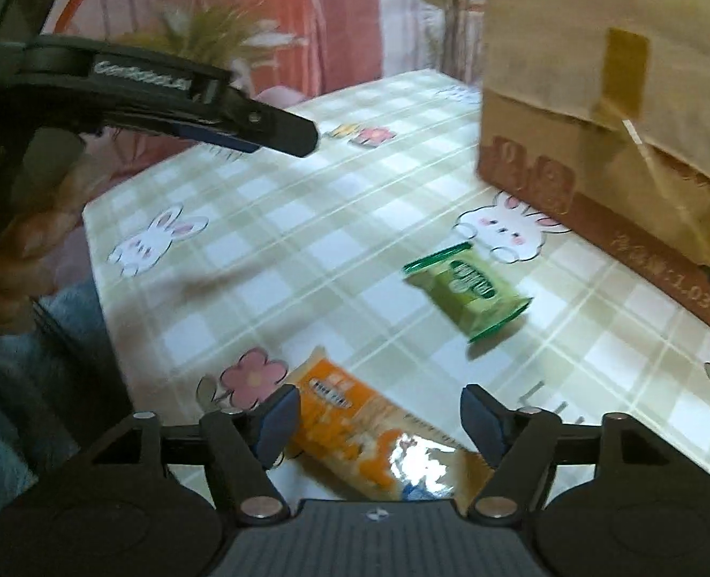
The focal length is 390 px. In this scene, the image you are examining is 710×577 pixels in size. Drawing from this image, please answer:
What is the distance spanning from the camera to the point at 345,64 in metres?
0.572

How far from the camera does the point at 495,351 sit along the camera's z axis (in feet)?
0.693

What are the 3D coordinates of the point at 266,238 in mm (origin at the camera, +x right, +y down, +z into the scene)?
(-69, -39, 305)

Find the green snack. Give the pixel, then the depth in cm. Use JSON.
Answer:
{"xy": [465, 291], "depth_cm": 22.3}

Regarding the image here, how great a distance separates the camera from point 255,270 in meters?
0.281

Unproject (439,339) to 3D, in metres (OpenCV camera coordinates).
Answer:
(0.048, 0.029, 0.222)

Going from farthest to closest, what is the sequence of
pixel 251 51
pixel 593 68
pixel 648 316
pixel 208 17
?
pixel 251 51, pixel 208 17, pixel 648 316, pixel 593 68

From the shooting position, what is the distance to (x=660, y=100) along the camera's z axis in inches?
6.25

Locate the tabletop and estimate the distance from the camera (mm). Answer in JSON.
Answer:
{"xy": [285, 240], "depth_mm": 301}

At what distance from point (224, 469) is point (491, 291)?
18.6 centimetres

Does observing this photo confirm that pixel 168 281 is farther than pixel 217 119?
Yes

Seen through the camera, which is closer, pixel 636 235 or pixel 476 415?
pixel 476 415

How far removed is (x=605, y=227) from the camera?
24.3cm

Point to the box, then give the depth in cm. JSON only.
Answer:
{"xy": [622, 117], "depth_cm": 18.6}

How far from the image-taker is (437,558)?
4.4 cm

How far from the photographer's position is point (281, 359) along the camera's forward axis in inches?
8.79

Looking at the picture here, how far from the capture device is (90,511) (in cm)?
4.7

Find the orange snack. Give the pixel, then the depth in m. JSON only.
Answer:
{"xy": [365, 438], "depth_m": 0.146}

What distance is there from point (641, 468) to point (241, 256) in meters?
0.283

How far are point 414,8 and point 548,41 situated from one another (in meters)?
0.482

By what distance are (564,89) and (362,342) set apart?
8.22 inches
